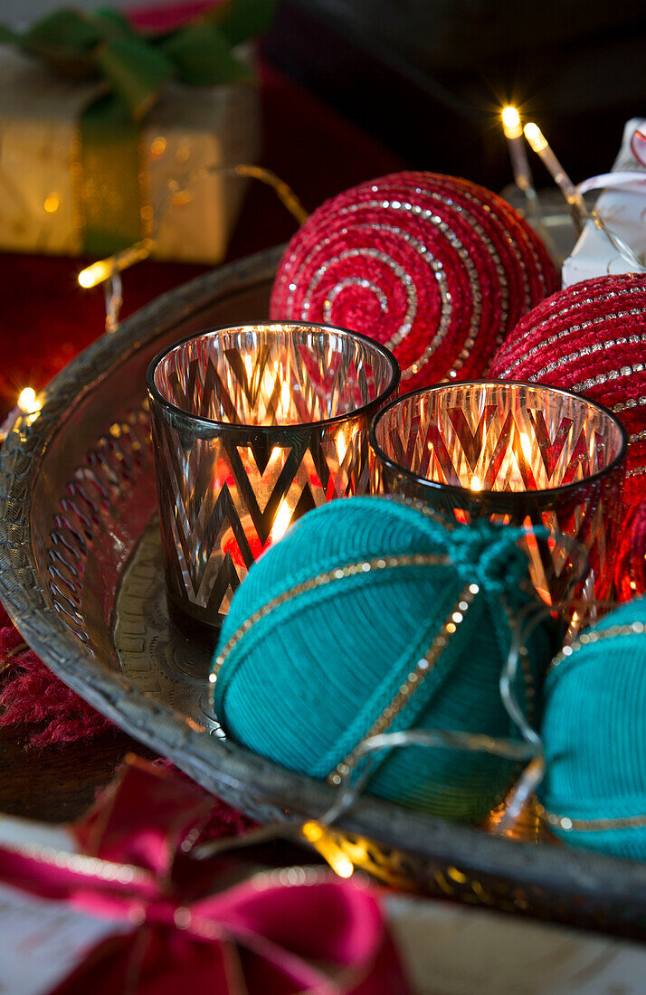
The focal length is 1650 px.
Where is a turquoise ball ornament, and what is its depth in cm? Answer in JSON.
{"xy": [381, 649], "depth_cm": 39.0}
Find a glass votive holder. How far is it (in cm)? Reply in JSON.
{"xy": [255, 447], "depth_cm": 45.2}
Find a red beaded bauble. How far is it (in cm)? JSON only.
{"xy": [416, 271], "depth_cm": 54.4}
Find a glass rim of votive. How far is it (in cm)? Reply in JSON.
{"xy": [499, 496], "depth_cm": 41.1}
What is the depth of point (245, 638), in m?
0.407
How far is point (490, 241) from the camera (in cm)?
55.3
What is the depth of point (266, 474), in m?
0.457
